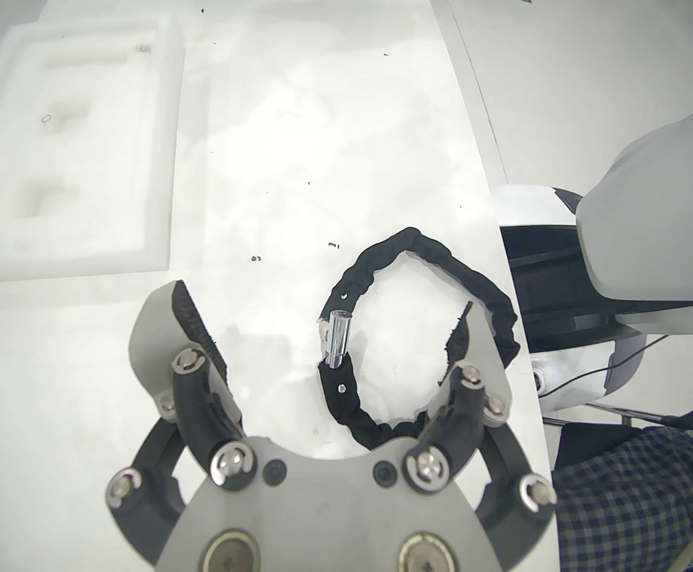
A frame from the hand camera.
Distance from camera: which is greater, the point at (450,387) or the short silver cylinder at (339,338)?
The short silver cylinder at (339,338).

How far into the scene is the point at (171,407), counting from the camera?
About 3.1 inches.

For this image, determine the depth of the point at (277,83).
About 12.4 inches.

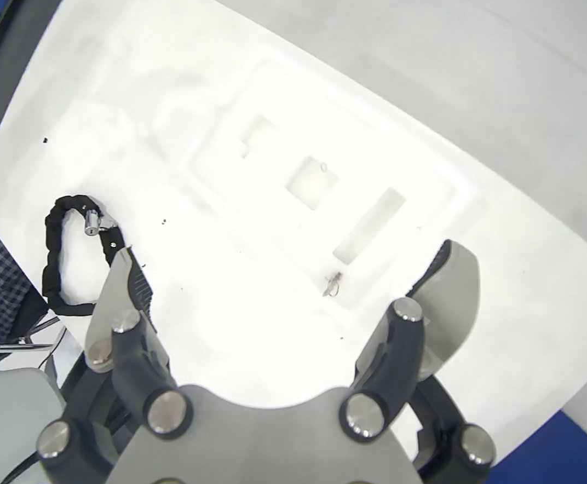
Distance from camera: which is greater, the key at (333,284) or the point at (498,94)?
The point at (498,94).

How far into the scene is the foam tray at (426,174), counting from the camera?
About 11.1 inches.

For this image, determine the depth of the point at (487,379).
About 12.1 inches.

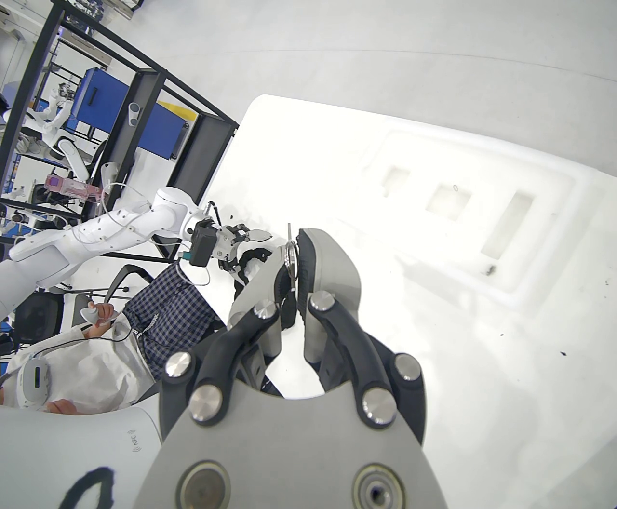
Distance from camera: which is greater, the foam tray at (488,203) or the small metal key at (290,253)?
The foam tray.

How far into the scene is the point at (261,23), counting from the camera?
About 70.7 inches.

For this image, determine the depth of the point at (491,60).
About 34.6 inches.

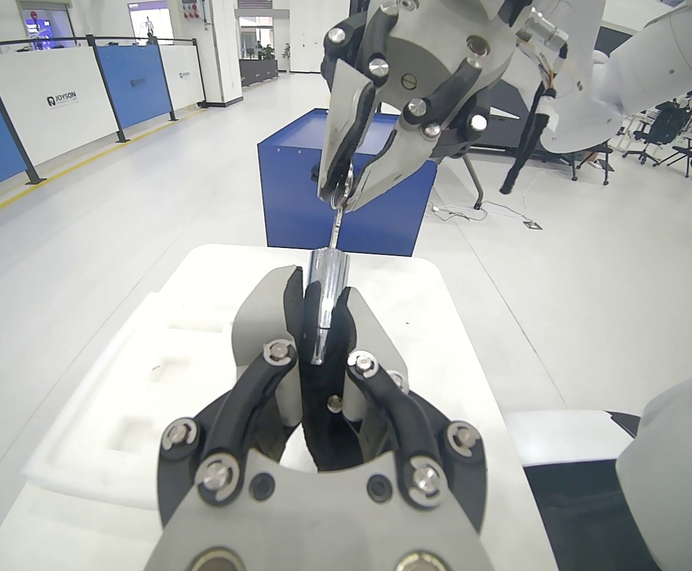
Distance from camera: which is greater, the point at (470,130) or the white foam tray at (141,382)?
The white foam tray at (141,382).

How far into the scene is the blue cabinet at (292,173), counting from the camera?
About 25.5 inches.

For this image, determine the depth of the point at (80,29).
About 133.3 inches.

